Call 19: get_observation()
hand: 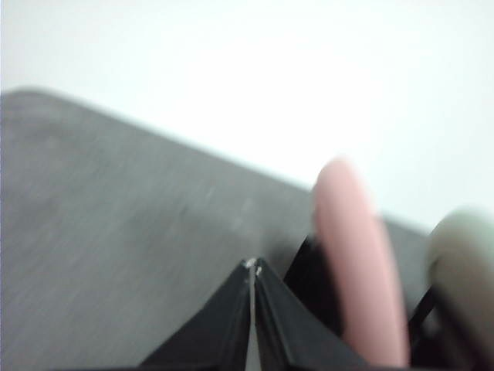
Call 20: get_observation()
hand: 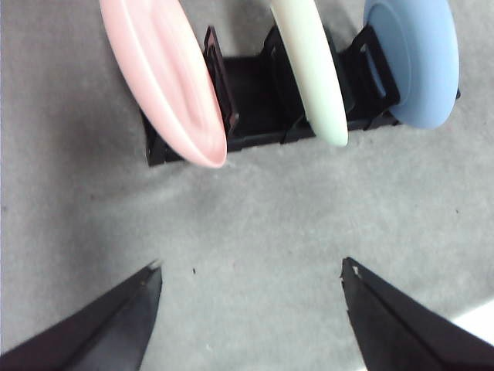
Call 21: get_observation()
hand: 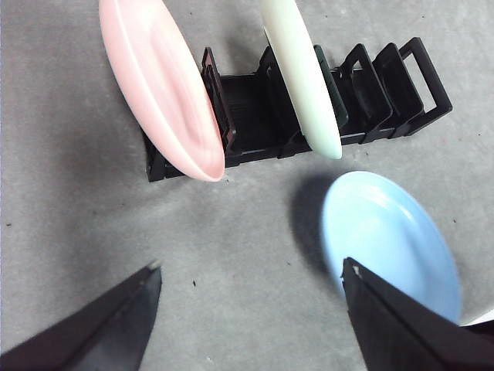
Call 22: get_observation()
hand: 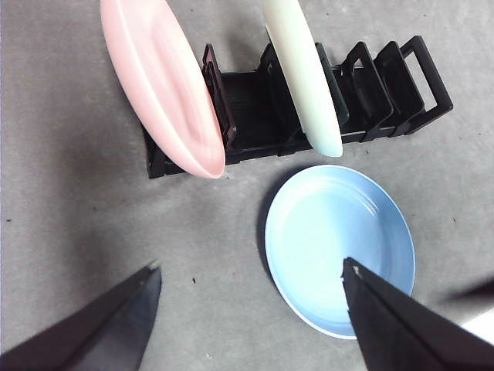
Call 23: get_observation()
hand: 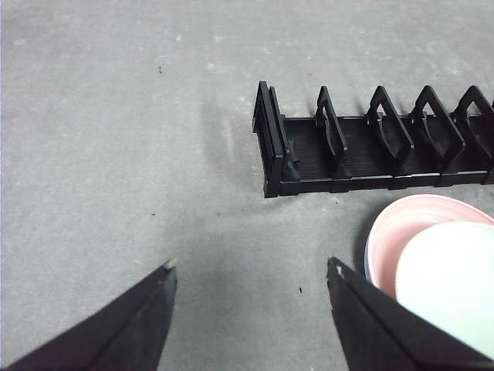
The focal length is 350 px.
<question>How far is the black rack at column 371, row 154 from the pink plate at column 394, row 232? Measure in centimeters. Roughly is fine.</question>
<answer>11</answer>
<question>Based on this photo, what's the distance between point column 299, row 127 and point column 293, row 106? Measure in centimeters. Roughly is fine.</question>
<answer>5</answer>
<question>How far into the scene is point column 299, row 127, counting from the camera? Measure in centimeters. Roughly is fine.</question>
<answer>48</answer>
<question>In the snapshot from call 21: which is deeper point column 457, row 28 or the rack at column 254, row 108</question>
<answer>point column 457, row 28</answer>
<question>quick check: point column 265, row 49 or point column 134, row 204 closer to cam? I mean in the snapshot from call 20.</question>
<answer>point column 134, row 204</answer>
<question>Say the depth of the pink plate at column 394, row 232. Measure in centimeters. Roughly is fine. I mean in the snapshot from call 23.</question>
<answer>41</answer>
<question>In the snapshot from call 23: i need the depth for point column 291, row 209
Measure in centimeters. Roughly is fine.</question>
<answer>42</answer>
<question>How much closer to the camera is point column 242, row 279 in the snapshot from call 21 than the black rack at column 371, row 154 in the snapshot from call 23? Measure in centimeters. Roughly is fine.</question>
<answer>9</answer>
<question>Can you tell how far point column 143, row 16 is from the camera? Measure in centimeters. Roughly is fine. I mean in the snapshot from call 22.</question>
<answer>31</answer>
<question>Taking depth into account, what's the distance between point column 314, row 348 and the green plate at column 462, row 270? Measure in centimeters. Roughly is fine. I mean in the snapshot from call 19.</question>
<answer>30</answer>
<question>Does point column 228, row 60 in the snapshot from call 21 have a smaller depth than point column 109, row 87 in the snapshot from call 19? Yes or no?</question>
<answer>yes</answer>
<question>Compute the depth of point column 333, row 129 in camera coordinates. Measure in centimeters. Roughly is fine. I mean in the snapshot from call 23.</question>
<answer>41</answer>
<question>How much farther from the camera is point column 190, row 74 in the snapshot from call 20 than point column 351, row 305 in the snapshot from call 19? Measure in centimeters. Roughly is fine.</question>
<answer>13</answer>
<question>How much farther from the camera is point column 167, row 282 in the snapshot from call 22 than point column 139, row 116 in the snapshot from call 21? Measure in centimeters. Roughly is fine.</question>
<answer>10</answer>
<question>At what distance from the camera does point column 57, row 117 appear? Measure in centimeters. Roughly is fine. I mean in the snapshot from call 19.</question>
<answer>60</answer>
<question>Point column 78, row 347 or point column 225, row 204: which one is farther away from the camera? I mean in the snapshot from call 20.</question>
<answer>point column 225, row 204</answer>
